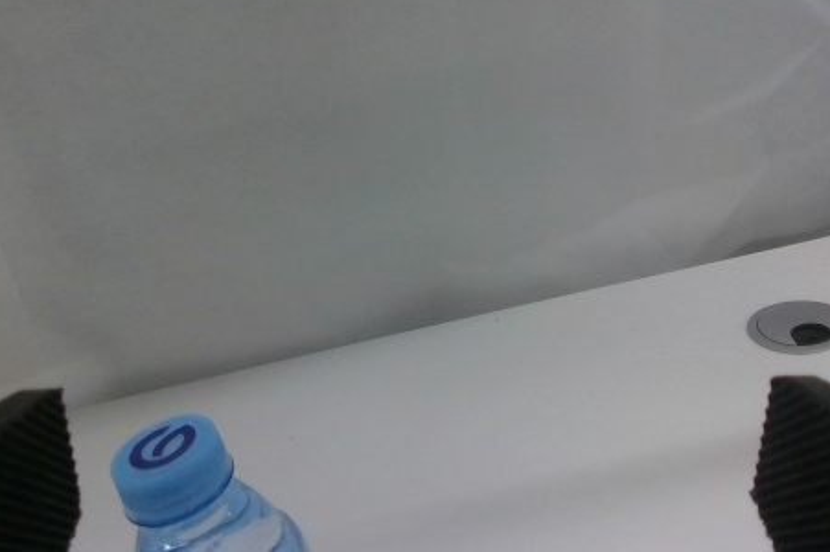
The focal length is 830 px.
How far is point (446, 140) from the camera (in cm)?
55.8
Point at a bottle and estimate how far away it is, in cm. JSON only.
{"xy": [195, 512], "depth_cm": 22.5}
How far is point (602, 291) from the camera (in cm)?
58.0
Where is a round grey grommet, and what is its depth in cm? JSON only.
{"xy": [797, 328], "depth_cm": 48.0}
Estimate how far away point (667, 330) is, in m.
0.52
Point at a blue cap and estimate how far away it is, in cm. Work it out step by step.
Position in the image: (172, 462)
Endpoints: (148, 427), (191, 513)
Span in the image = sqrt((191 - 148)^2 + (513 - 427)^2) = 96 px
Real span: about 2.8 cm
Depth = focal length * real span / span in the image = 830 * 2.8 / 96 = 24.2 cm
